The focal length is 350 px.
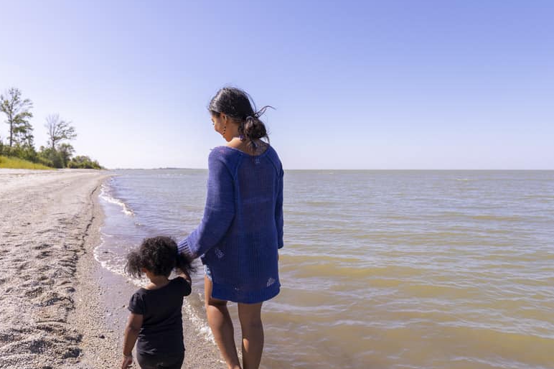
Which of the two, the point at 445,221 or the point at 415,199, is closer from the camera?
the point at 445,221

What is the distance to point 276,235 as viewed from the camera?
2.44m

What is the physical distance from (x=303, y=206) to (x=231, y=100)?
1510 centimetres

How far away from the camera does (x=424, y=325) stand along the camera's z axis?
4.18 meters

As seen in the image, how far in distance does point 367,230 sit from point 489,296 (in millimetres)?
5047

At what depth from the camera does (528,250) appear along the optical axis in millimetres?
8056

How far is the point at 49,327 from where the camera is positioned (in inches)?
117

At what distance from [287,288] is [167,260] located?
3.48 metres

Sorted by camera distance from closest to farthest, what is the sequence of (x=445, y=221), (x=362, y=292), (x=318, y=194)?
1. (x=362, y=292)
2. (x=445, y=221)
3. (x=318, y=194)

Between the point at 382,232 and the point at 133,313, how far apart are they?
8.77 metres

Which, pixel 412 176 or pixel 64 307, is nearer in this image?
pixel 64 307

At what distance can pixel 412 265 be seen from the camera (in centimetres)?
664

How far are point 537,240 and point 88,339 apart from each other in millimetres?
10457

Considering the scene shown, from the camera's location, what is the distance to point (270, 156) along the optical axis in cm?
234

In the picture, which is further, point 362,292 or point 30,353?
point 362,292

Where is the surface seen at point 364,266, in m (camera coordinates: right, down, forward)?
(1.57, 1.51, 6.42)

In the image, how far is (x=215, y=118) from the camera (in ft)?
7.69

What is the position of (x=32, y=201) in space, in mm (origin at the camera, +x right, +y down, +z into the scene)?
(-8436, 593, 11363)

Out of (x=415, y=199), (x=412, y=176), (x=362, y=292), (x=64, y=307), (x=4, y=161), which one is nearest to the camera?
(x=64, y=307)

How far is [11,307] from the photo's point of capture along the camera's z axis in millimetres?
3176

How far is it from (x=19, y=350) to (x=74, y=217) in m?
7.75

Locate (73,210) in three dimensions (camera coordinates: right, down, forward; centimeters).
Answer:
(-648, 84, 1056)

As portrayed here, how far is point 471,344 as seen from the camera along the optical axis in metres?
3.80
